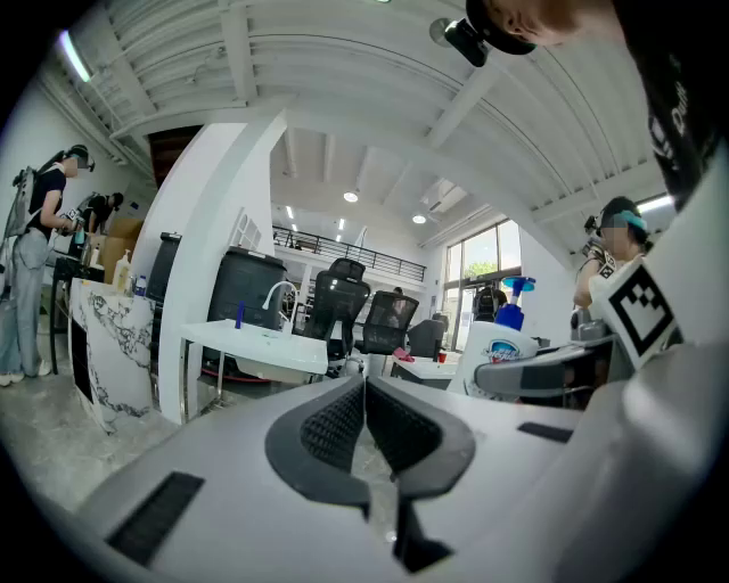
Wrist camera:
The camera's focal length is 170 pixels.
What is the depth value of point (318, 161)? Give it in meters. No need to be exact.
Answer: 5.16 meters
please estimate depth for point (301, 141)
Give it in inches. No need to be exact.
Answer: 177 inches
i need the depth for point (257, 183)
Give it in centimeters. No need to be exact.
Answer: 243 centimeters
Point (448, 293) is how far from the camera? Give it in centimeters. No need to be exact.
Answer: 632 centimeters
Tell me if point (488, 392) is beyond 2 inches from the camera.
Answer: yes
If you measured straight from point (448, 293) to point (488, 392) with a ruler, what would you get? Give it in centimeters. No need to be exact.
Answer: 696 centimeters
